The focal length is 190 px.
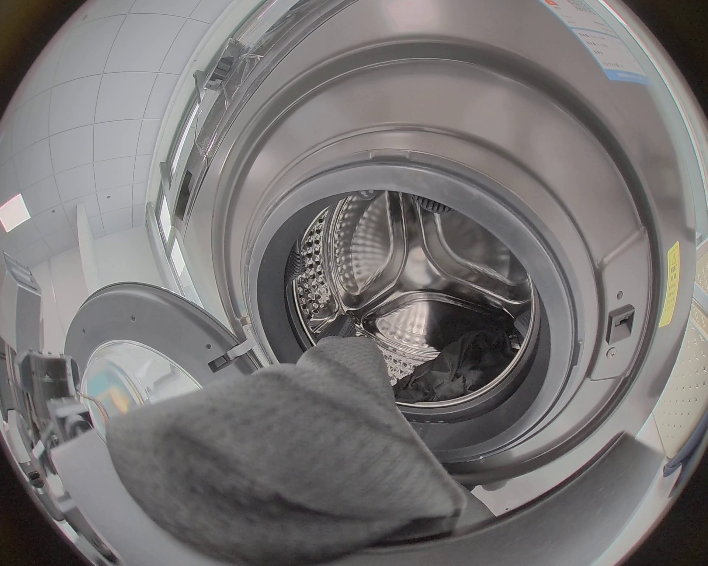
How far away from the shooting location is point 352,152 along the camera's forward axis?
102mm

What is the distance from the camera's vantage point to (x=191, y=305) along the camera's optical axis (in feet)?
0.75

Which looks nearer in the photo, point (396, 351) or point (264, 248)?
point (264, 248)

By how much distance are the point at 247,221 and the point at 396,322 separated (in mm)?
410

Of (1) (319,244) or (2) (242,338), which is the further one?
(1) (319,244)

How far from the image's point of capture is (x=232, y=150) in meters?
0.14

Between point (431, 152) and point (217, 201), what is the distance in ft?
0.70

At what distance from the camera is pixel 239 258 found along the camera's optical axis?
0.20 m

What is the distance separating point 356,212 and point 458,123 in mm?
379

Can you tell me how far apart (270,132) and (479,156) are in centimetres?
14.7

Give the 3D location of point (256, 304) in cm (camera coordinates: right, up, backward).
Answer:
(-11.4, -2.6, -20.7)

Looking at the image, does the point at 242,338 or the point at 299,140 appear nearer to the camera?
the point at 299,140

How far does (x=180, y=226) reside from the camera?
0.26 m

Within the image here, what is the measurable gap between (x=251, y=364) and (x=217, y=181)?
247mm

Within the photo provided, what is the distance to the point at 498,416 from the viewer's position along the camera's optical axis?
0.14 meters

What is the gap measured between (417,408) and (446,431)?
0.197 ft

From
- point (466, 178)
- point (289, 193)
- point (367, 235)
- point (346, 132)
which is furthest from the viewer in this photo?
point (367, 235)

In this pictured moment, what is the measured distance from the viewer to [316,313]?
47.5cm

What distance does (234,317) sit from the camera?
262 millimetres

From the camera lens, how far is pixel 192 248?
0.835 feet

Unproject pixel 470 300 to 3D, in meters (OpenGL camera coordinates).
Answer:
(0.244, -0.040, -0.362)

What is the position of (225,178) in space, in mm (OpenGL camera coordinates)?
(-130, 105, -156)

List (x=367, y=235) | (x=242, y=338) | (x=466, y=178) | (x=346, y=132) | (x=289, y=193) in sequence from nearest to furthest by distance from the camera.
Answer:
(x=466, y=178), (x=346, y=132), (x=289, y=193), (x=242, y=338), (x=367, y=235)
